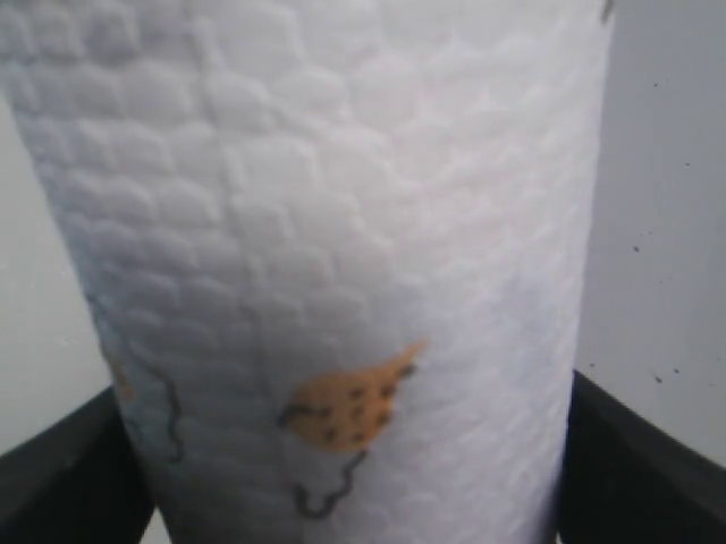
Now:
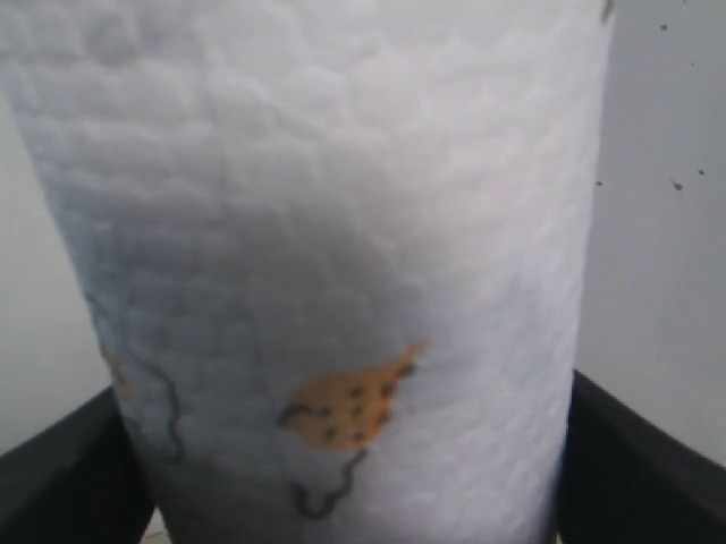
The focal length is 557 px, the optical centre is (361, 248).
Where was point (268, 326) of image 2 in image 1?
moved
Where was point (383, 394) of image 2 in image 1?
moved
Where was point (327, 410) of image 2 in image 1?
moved
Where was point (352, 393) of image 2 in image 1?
moved
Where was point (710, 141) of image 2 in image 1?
[686, 347]
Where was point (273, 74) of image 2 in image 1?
moved
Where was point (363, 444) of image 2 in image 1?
moved
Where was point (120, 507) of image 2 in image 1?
on the gripper
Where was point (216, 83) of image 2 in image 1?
moved
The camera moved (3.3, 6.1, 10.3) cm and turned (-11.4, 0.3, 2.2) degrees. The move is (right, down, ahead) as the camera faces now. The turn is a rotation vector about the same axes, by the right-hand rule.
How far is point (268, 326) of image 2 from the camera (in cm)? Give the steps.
Same point in image 1: it moved, so can't triangulate
Depth ≈ 5.9 cm
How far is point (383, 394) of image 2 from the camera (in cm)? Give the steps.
Same point in image 1: it moved, so can't triangulate
Depth ≈ 6.4 cm
